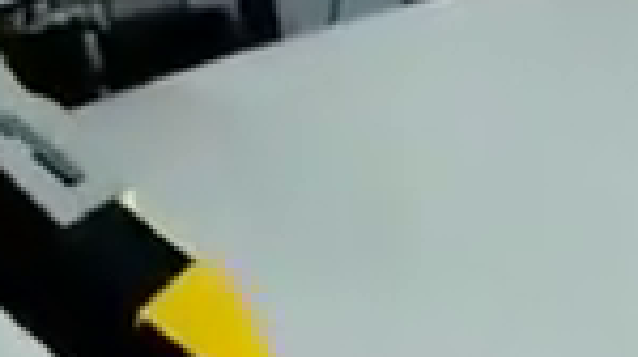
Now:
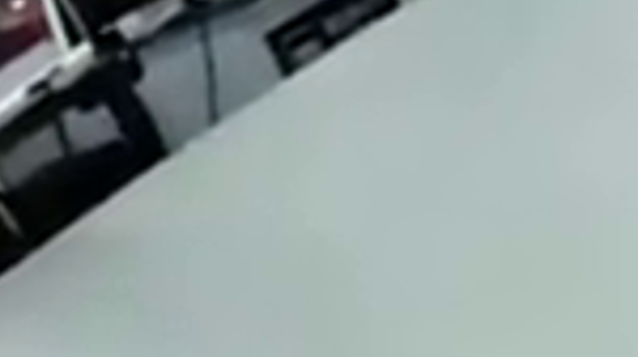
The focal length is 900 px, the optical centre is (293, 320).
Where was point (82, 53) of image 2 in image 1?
out of view
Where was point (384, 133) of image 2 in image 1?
[498, 83]
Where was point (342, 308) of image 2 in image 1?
[418, 228]
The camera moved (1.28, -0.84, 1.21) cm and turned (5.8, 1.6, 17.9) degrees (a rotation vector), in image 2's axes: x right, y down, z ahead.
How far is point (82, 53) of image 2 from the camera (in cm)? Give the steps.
Match in image 1: out of view, so can't triangulate
Estimated depth ≈ 72.0 cm
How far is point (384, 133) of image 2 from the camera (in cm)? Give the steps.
Match in image 1: (498, 83)
Lens distortion: too large to triangulate
Estimated depth ≈ 51.8 cm
